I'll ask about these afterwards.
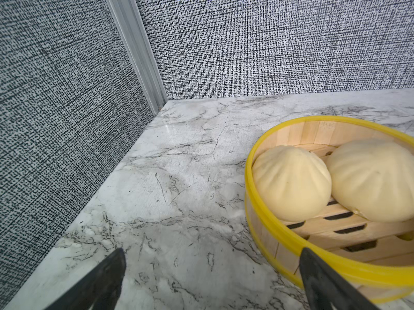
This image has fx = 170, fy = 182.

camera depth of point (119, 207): 23.8 cm
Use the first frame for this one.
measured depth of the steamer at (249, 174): 15.3 cm
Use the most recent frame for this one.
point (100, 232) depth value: 21.6 cm
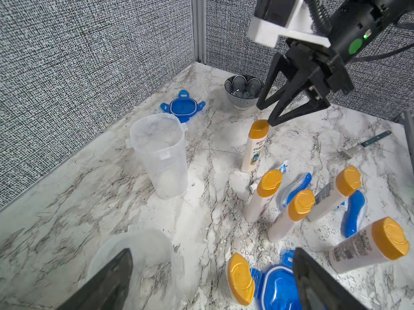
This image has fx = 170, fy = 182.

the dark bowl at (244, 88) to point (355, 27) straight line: 33.6 cm
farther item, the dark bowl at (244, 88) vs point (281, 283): the dark bowl at (244, 88)
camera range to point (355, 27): 19.6 cm
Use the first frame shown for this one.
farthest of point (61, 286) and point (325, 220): point (61, 286)
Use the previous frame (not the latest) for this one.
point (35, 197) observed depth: 25.2 cm
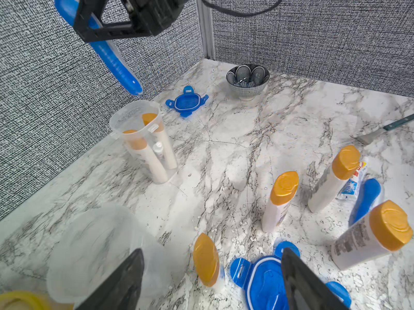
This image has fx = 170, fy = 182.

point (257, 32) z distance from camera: 59.5 cm
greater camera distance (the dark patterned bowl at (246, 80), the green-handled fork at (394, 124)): the dark patterned bowl
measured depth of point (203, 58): 71.7 cm
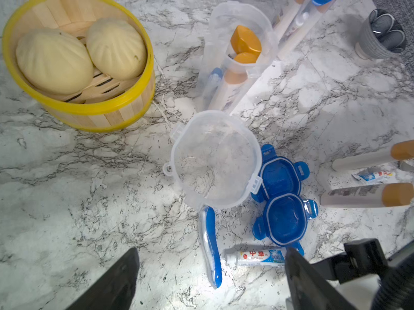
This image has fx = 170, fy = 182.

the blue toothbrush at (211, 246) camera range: 23.6 cm
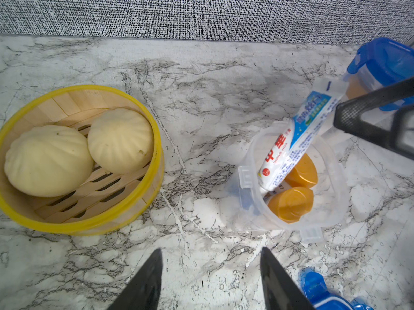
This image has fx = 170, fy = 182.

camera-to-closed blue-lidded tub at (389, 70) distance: 18.5 cm
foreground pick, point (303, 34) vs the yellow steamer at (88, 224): the yellow steamer at (88, 224)
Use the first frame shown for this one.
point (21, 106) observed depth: 24.0 cm
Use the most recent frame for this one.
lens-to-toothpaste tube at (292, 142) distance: 12.5 cm
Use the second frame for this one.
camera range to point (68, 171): 35.9 cm
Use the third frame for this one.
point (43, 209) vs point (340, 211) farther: point (43, 209)
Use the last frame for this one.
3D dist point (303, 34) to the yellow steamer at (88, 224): 55.4 cm
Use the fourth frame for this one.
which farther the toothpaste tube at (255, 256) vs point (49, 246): the toothpaste tube at (255, 256)
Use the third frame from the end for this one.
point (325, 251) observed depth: 25.0 cm
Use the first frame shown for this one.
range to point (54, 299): 17.2 cm
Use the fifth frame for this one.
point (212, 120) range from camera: 29.5 cm
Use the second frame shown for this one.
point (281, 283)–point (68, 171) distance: 43.5 cm
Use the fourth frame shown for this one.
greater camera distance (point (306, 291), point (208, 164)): point (208, 164)
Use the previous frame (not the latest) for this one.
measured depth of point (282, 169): 31.4 cm
